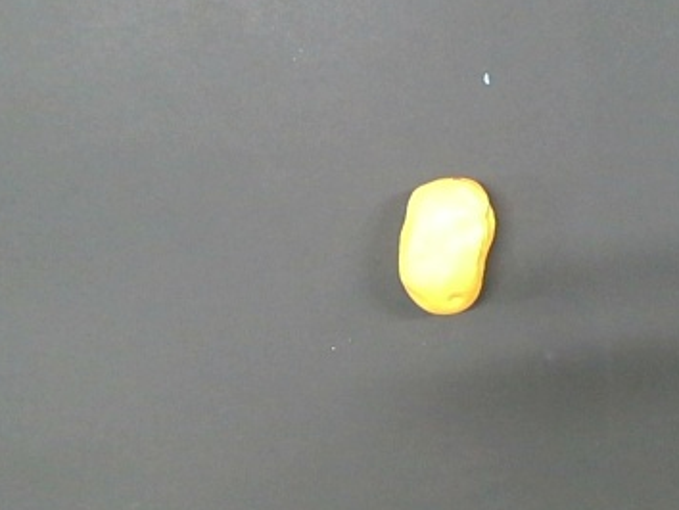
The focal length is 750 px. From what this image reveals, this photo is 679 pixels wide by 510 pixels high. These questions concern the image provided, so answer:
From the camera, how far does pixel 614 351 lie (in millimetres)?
532

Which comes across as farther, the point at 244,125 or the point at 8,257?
the point at 8,257

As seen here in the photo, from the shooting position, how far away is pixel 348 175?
1.732 feet

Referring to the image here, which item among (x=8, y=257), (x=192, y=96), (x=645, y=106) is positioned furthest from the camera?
(x=8, y=257)

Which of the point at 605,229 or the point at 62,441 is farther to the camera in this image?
the point at 62,441

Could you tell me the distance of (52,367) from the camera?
582mm

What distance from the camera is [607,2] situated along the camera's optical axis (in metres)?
0.484

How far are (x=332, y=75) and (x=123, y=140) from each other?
0.503 ft

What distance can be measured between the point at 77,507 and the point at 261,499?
148 mm

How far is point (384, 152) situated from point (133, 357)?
243 mm

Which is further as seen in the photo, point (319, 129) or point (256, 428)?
point (256, 428)

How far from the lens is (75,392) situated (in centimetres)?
58.5

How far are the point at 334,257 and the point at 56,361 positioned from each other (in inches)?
8.94

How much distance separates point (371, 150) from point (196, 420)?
0.246 meters

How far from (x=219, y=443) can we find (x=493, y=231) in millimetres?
270

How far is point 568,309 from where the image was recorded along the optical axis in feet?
1.737

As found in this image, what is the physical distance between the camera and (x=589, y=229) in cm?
51.6

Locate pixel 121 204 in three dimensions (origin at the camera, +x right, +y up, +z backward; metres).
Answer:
(-0.153, 0.035, -0.549)

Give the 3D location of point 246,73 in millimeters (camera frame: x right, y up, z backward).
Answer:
(-61, 122, -521)

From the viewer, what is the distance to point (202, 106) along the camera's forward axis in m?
0.529

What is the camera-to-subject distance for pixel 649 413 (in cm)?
53.8

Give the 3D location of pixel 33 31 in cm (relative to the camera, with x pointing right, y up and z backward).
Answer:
(-20.4, 15.0, -53.1)

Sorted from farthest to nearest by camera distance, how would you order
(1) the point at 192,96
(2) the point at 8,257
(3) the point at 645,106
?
(2) the point at 8,257 → (1) the point at 192,96 → (3) the point at 645,106
